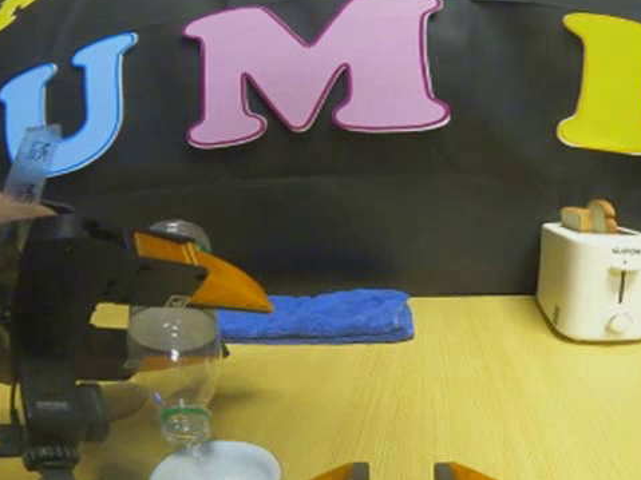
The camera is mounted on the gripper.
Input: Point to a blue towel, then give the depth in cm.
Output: [317, 314], 62.4 centimeters
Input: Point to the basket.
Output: No basket in view, so I can't say.
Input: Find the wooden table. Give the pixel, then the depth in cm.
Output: [557, 423], 29.1 centimeters
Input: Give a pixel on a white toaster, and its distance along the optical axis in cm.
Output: [601, 280], 42.6 centimeters
